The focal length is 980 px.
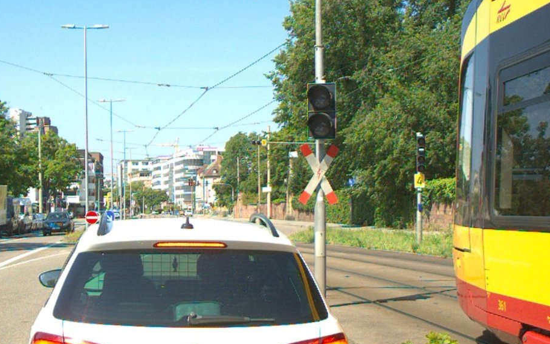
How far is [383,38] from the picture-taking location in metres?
57.5

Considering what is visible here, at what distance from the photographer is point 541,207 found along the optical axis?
8.93 m

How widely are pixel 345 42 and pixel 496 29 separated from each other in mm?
48242

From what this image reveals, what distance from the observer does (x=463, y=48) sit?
9.59 metres

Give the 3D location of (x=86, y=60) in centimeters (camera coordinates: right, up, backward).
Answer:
(-945, 538, -4854)

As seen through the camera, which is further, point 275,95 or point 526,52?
point 275,95

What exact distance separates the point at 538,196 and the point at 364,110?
48.6 m

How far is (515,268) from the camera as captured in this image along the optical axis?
8053 millimetres

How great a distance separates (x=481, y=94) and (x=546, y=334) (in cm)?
233

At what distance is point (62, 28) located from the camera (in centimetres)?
4808

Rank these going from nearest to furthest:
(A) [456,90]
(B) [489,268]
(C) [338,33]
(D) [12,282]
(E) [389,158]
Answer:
(B) [489,268]
(A) [456,90]
(D) [12,282]
(E) [389,158]
(C) [338,33]

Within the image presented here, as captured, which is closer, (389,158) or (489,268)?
(489,268)

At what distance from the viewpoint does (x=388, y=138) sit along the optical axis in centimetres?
5256

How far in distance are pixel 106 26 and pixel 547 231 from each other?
42.9 m

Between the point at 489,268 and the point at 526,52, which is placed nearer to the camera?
the point at 526,52

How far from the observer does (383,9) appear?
56.6 metres

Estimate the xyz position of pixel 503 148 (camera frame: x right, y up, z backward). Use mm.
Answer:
(1989, 195, -8842)

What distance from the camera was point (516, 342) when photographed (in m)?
7.96

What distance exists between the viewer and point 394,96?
53.1 m

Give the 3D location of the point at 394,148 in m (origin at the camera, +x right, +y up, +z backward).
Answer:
(6.28, 1.18, -52.78)

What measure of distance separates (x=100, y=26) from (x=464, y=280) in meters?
41.0

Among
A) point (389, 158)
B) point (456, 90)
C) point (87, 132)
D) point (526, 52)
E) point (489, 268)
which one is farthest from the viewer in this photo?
point (389, 158)

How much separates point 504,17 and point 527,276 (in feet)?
6.95
